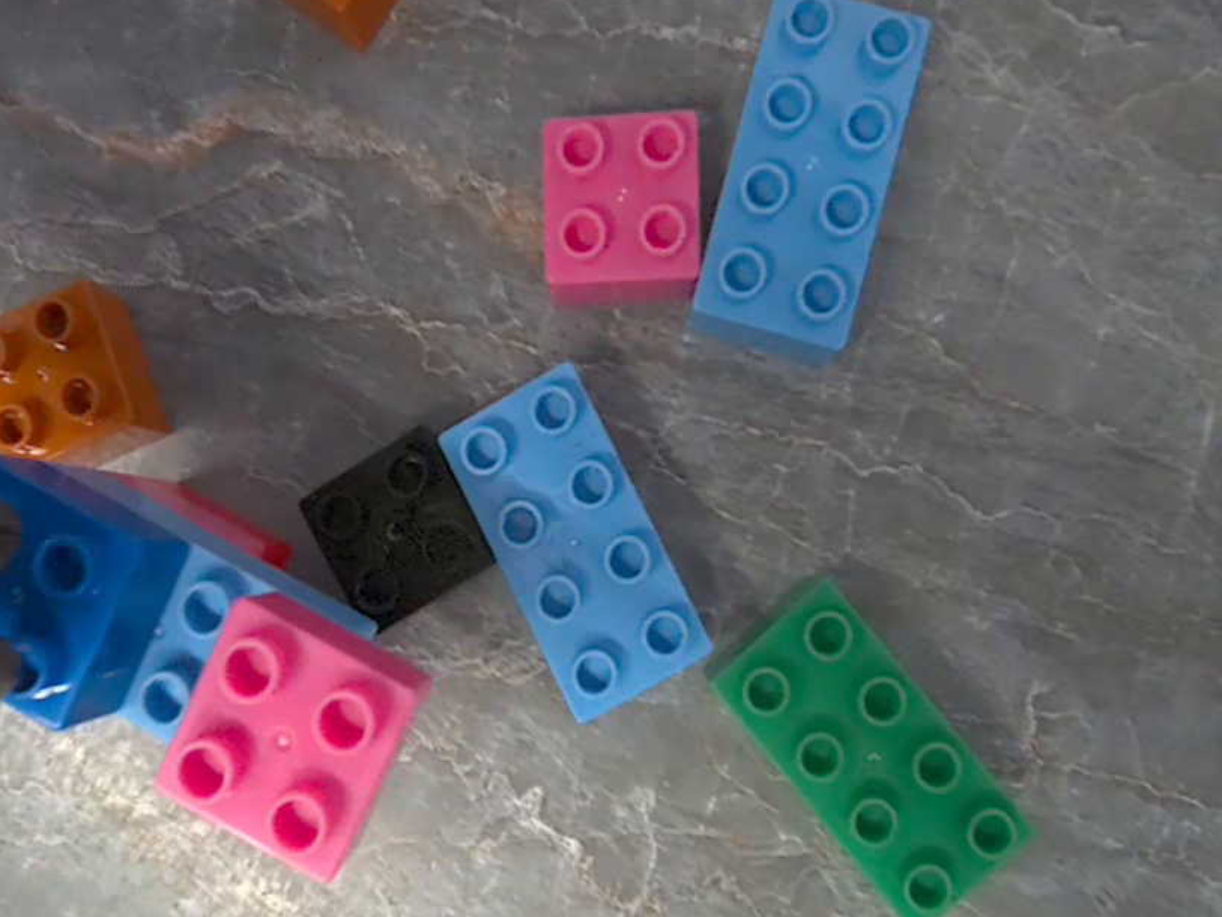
(1) Which is it in the photo: is the pink square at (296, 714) to the left or to the right of the light blue brick at (827, 107)?
Solution: left
(2) Considering only width, is the light blue brick at (827, 107) narrow enough to pass between fingers opened to 60mm? Yes or no?
Solution: yes
(3) From this view, does the pink square appear narrower than 13mm? Yes or no?
Solution: no
(4) with the light blue brick at (827, 107) as reference, is the pink square up or down in the image
Solution: down
